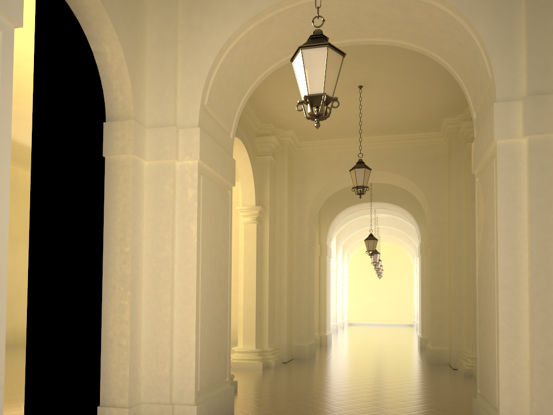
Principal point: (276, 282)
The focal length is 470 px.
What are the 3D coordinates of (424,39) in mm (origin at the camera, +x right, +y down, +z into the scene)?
(2040, -3365, 6531)

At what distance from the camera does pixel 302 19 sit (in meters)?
6.43

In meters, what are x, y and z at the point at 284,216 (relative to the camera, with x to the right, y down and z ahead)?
(0.23, -1.90, 13.59)

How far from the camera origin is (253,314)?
1253 cm

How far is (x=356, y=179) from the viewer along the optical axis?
10.5m

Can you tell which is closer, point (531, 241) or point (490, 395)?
point (531, 241)

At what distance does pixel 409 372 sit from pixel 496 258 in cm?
692

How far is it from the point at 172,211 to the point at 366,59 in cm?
580

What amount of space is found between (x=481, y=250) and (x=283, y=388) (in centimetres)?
491

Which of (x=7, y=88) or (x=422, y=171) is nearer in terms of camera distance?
(x=7, y=88)

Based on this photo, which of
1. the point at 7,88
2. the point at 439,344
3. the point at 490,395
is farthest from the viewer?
the point at 439,344

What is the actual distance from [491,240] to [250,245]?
7.75m

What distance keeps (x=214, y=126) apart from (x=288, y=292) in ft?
24.6

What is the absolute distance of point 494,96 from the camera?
5430 mm

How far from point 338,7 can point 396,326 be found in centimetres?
2909

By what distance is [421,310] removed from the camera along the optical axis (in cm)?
1787

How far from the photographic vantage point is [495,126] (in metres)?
5.30

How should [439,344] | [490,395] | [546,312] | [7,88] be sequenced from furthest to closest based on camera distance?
[439,344]
[490,395]
[546,312]
[7,88]

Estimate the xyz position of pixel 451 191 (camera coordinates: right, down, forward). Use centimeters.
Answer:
(471, -248, 1275)

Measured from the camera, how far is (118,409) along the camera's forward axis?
5.78m

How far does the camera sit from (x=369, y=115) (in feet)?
40.5

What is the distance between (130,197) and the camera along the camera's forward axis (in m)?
5.91

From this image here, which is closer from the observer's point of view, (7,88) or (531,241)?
(7,88)
